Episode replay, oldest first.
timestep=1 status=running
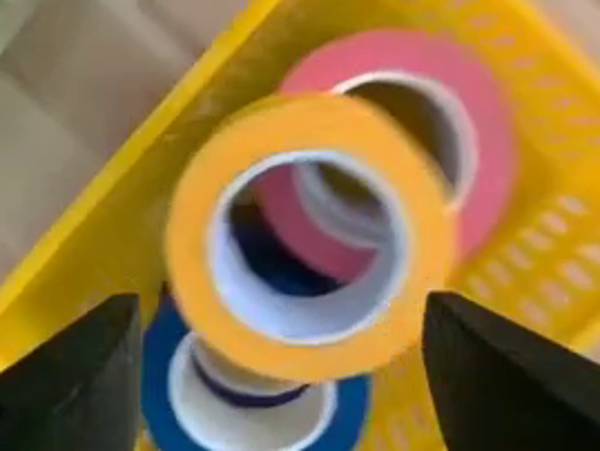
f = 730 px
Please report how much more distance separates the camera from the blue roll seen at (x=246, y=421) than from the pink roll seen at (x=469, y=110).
Just about 3.4 centimetres.
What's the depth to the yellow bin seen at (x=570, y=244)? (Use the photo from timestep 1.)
Approximately 20.3 centimetres.
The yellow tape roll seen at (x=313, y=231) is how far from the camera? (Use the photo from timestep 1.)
17.6 centimetres from the camera.
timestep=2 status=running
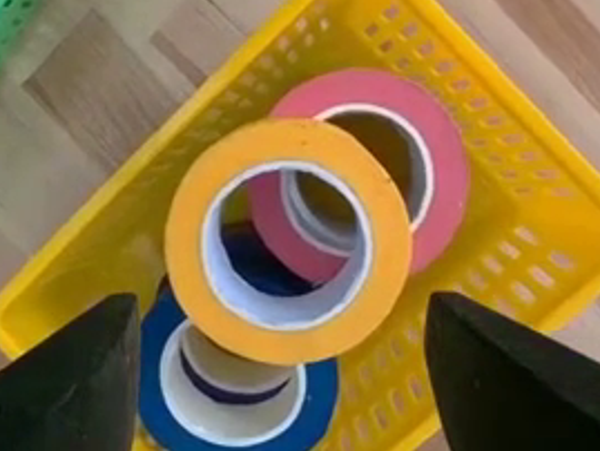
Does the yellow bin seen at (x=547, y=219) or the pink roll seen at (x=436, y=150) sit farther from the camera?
I'd go with the yellow bin.
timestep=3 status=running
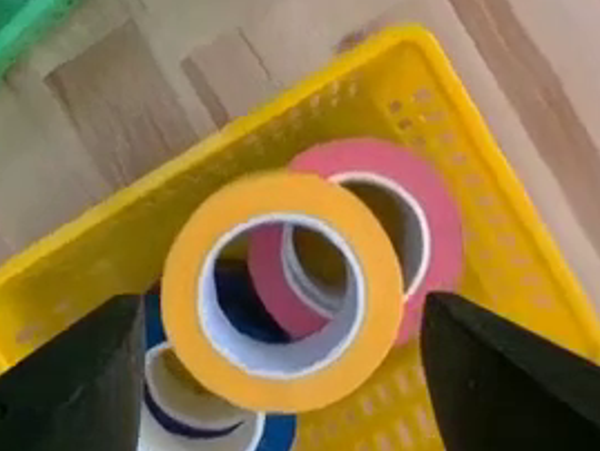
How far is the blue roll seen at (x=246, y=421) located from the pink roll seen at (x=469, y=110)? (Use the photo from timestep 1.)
Around 10.2 centimetres.
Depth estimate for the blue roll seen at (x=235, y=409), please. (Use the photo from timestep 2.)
22.8 centimetres, roughly.
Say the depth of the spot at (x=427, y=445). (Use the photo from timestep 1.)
Around 19.0 centimetres.
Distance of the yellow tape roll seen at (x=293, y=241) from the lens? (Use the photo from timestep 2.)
20.2 centimetres or so.
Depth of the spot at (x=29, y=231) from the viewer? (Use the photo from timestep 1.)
Estimated at 22.9 centimetres.
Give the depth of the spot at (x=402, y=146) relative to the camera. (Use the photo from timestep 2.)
I'd say 21.1 centimetres.
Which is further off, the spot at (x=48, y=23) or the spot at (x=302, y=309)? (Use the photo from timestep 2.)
The spot at (x=48, y=23) sits farther back.
